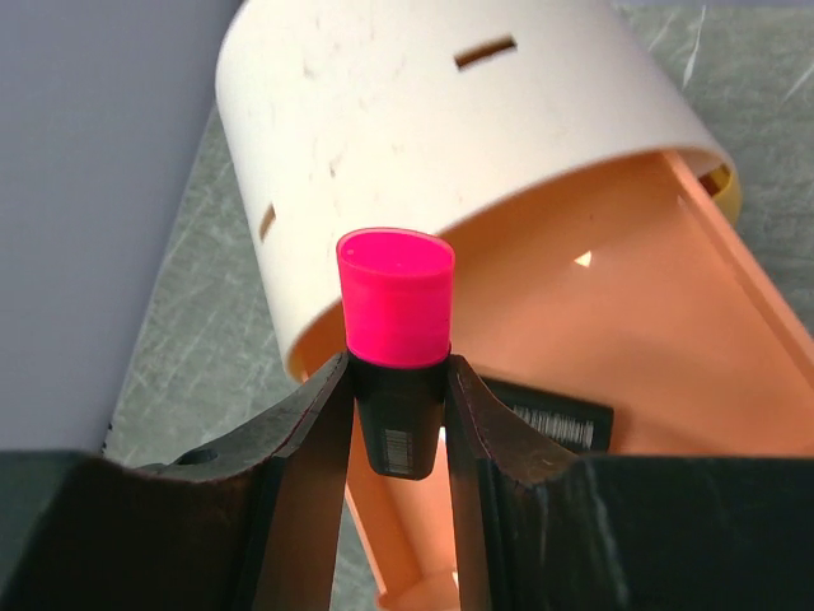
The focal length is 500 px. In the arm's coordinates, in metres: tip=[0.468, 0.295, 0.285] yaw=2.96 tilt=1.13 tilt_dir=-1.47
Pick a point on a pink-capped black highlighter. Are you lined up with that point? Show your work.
Pink-capped black highlighter: at (396, 299)
Spot straight below the gripper: (505, 373)
Offset right in the picture ≈ 0.022 m, after correcting for the viewing angle (in raw pixels, the point is left of the landing spot)
Offset up in the picture ≈ 0.012 m
Picture right, in the arm's axes = (cos(yaw), sin(yaw)) = (cos(2.96), sin(2.96)) = (-0.984, 0.181)
Picture up, in the arm's axes = (-sin(yaw), cos(yaw)) = (-0.181, -0.984)
Move = offset right * picture right + offset up * picture up = 0.022 * (-0.984, 0.181) + 0.012 * (-0.181, -0.984) = (-0.024, -0.008) m
Goal = tip + move = (0.468, 0.295) + (-0.024, -0.008) = (0.444, 0.287) m
Distance to move = sqrt((-0.024)^2 + (-0.008)^2) = 0.025 m
Lined up (within 0.02 m)? 0.025 >= 0.02, so no
